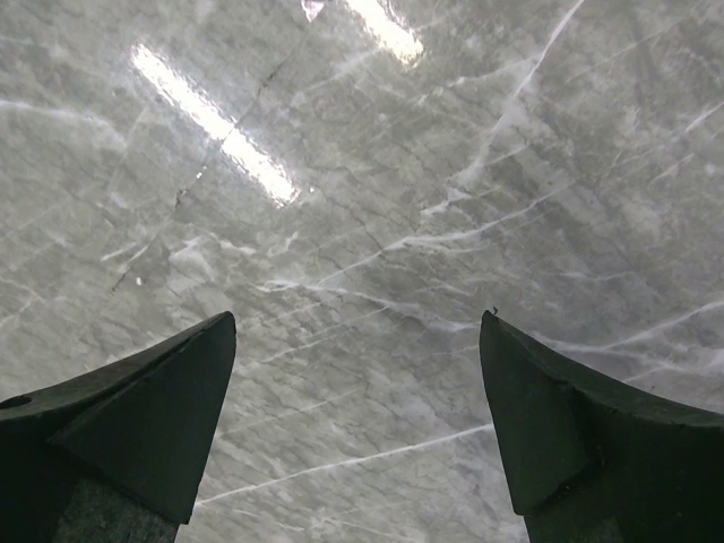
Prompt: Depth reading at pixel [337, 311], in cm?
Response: approximately 22.1 cm

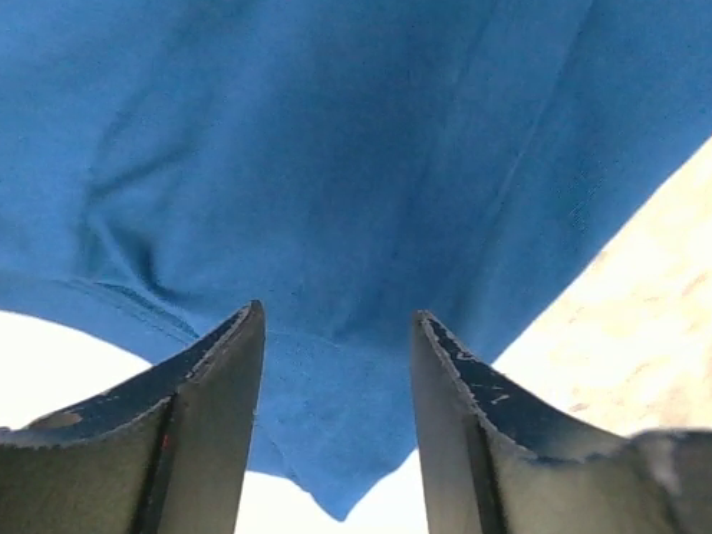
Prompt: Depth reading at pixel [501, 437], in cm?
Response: approximately 6.9 cm

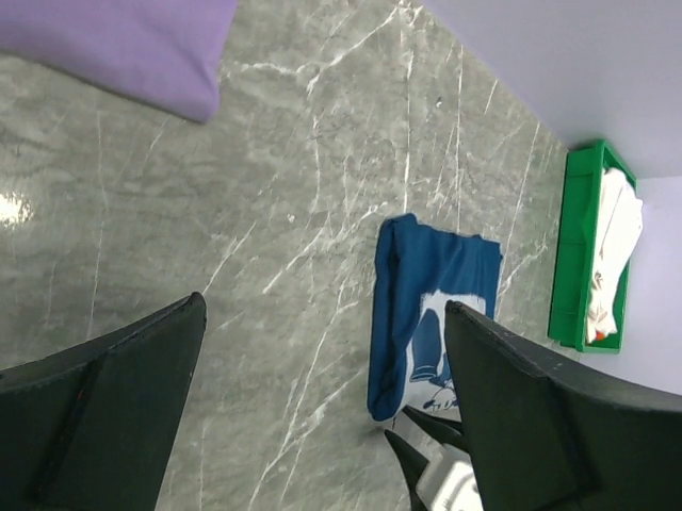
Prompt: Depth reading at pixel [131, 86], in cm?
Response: approximately 25.1 cm

